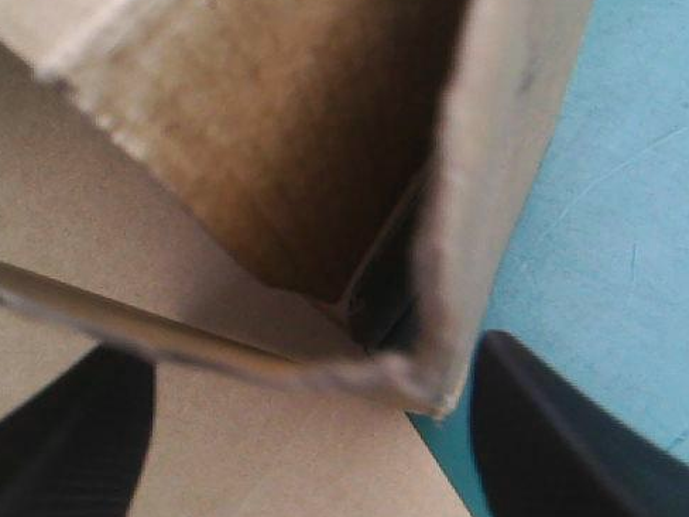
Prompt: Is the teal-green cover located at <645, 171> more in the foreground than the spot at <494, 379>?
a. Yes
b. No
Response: b

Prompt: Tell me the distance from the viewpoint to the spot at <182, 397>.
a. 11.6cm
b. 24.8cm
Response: b

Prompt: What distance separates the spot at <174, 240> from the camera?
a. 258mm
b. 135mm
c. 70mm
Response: a

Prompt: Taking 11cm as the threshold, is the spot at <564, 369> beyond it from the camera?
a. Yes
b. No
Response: a

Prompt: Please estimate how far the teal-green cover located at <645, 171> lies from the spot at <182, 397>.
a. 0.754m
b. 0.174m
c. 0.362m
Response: b

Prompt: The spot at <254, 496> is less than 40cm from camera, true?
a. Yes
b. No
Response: a

